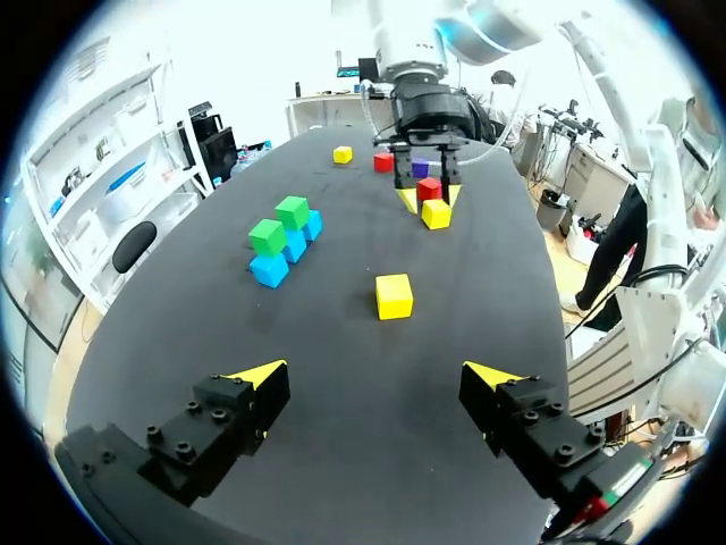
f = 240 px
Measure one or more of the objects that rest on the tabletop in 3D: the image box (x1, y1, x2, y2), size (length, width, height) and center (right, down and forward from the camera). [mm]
yellow cube: [375, 274, 414, 320], [32, 32, 30], [28, 25, 225] mm
blue cube: [250, 253, 289, 288], [33, 31, 30], [-107, -3, 259] mm

